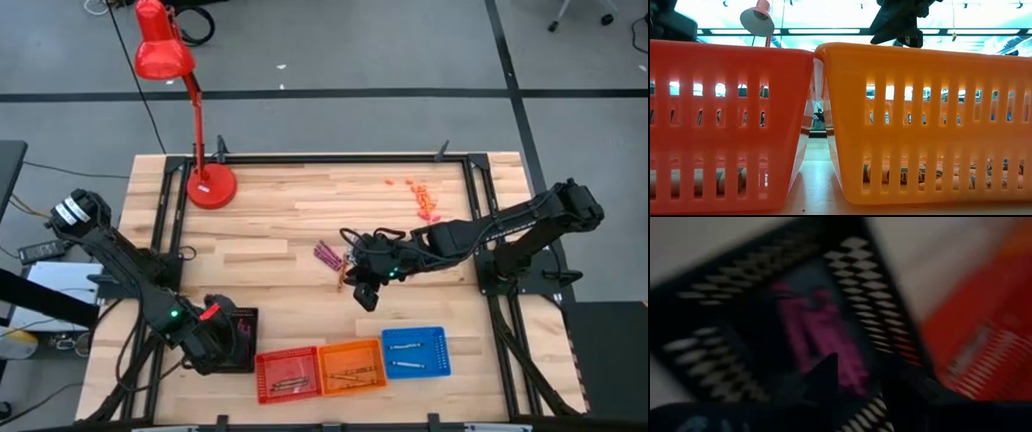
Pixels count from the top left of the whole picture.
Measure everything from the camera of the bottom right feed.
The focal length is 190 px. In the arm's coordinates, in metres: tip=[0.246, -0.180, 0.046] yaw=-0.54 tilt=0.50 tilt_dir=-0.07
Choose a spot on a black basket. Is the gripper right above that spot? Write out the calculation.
Black basket: at (799, 330)
Going straight down, the gripper lands at: (828, 343)
Error right in the picture ≈ -0.021 m
Error up in the picture ≈ 0.010 m
Picture right, in the arm's axes = (cos(yaw), sin(yaw)) = (cos(-0.54), sin(-0.54)) = (0.858, -0.514)
Picture up, in the arm's axes = (-sin(yaw), cos(yaw)) = (0.514, 0.858)
Move = error right × picture right + error up × picture up = -0.021 × (0.858, -0.514) + 0.010 × (0.514, 0.858) = (-0.013, 0.019) m
New position = tip + move = (0.246, -0.180) + (-0.013, 0.019) = (0.233, -0.161) m
Distance to move = √((-0.013)² + 0.019²) = 0.023 m
Lined up (within 0.02 m)? 0.023 ≥ 0.02, so no
